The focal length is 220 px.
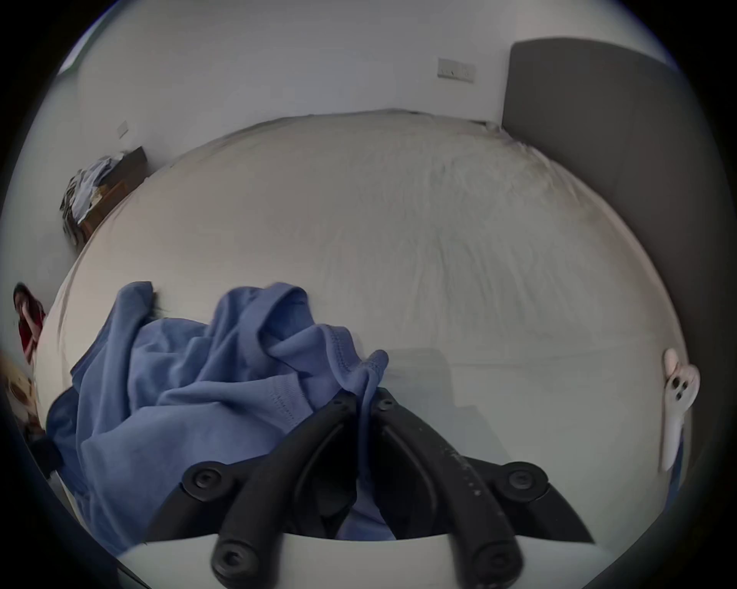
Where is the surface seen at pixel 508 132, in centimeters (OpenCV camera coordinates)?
(62.4, -72.8, 65.9)

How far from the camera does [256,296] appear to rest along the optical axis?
151 mm

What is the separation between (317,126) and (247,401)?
80.7 centimetres

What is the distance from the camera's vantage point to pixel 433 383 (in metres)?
0.13

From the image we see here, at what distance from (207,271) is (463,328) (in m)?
0.25

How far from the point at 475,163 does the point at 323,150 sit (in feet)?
1.02

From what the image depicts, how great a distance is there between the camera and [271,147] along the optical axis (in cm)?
46.6

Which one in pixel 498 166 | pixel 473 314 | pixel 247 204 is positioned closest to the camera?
pixel 473 314

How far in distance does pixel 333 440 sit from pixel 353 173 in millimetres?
338

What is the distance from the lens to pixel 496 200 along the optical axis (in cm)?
25.7

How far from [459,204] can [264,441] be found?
0.30 metres

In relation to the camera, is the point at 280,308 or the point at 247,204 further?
the point at 247,204

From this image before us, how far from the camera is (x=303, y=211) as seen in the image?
9.54 inches

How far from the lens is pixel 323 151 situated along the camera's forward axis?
1.268 feet

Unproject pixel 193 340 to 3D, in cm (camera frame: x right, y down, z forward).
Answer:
(-13.3, 3.4, 12.9)

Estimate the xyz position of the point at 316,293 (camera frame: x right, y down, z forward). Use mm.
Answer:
(-42, -2, 171)

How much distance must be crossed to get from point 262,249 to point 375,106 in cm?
100.5

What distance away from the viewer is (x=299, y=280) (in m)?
0.18

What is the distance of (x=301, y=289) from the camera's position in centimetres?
16.2

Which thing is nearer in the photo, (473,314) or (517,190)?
(473,314)

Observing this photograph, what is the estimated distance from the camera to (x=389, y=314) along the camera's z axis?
158mm

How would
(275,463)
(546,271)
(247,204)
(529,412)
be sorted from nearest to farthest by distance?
1. (275,463)
2. (529,412)
3. (546,271)
4. (247,204)

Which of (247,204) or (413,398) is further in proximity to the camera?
(247,204)
